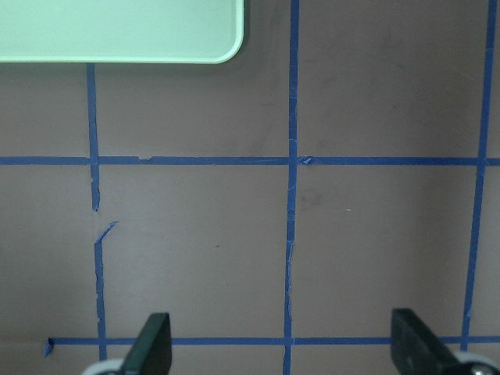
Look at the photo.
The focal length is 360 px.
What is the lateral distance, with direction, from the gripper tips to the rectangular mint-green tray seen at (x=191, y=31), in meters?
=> Left: 0.084m
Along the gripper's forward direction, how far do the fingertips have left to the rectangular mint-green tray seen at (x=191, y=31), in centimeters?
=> 28.2cm
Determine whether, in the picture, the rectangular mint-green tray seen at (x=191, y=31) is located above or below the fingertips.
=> Above
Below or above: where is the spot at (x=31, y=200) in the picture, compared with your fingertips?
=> Above
